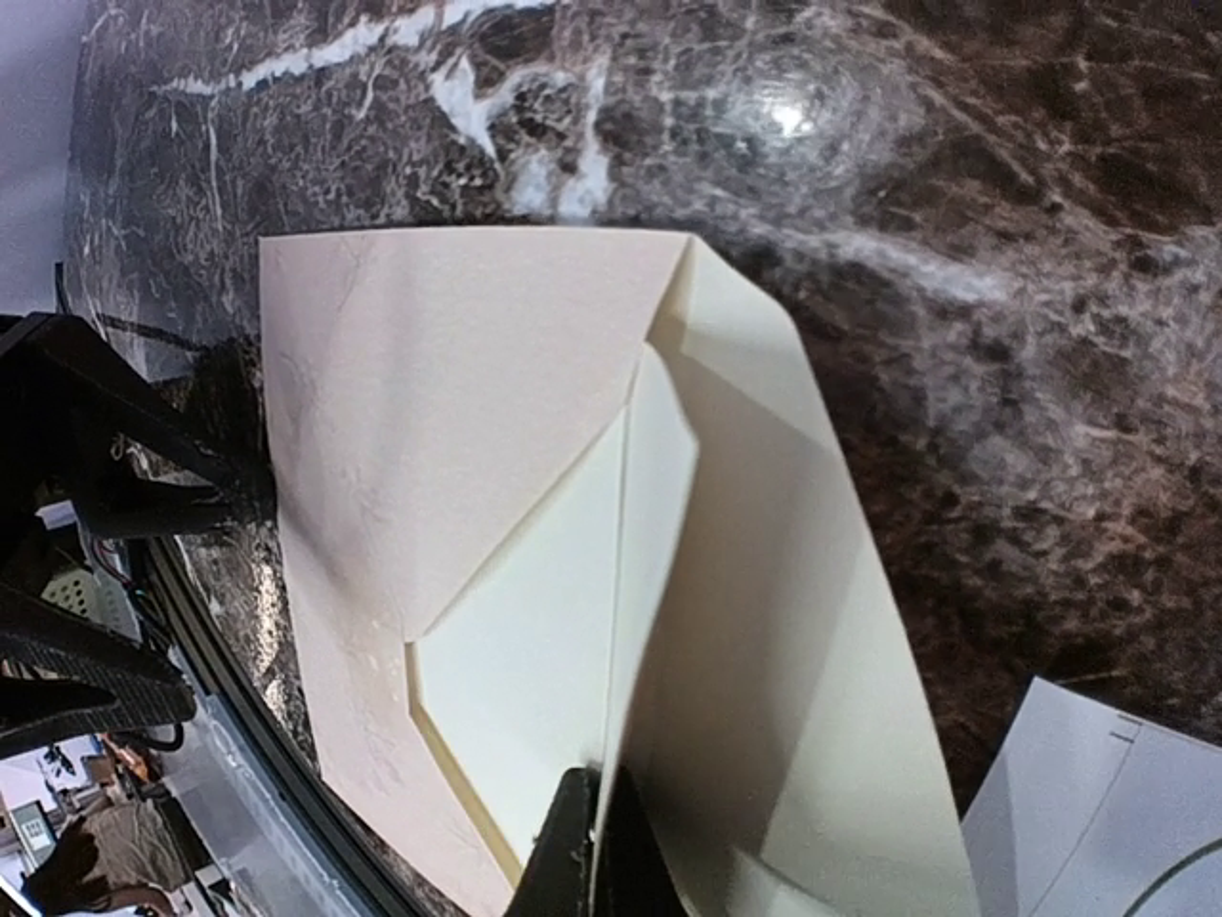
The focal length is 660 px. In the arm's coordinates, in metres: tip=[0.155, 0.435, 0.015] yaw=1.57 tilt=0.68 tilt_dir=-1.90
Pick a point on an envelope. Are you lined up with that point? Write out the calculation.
Envelope: pixel (575, 535)
Spot straight below the gripper: (601, 787)
Offset right in the picture ≈ -0.003 m
Offset up in the picture ≈ 0.043 m
Picture right, in the arm's axes = (cos(yaw), sin(yaw)) = (cos(1.57), sin(1.57)) = (0.001, 1.000)
Picture up, in the arm's axes = (-sin(yaw), cos(yaw)) = (-1.000, 0.001)
Move = offset right * picture right + offset up * picture up = -0.003 * (0.001, 1.000) + 0.043 * (-1.000, 0.001) = (-0.043, -0.003) m
New position = tip + move = (0.155, 0.435) + (-0.043, -0.003) = (0.112, 0.432) m
Distance to move = sqrt((-0.043)^2 + (-0.003)^2) = 0.043 m
Lined up (within 0.02 m)? 0.043 >= 0.02, so no
